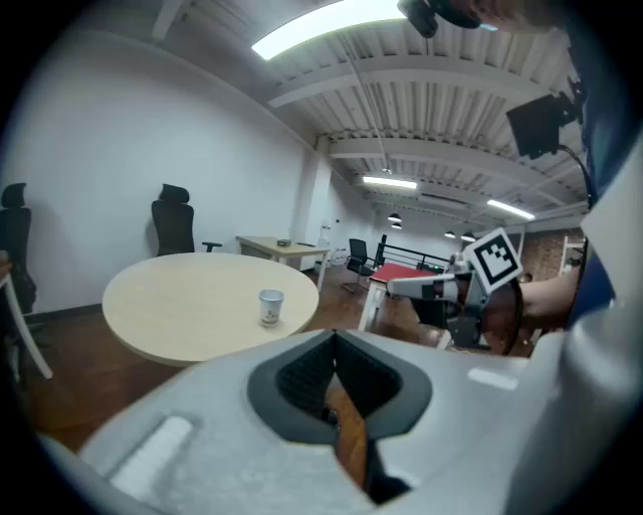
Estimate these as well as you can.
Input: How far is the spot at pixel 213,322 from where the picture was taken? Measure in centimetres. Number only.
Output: 33
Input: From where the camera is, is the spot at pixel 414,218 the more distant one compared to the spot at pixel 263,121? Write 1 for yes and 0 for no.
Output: 1
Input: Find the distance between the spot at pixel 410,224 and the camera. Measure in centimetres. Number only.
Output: 455
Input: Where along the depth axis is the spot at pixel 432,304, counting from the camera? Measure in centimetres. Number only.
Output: 19
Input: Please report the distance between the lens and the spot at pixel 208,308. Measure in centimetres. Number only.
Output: 38
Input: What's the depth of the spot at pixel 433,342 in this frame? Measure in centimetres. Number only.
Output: 137
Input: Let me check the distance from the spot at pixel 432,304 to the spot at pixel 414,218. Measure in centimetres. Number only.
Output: 528
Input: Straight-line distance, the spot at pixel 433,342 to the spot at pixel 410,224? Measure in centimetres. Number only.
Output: 409
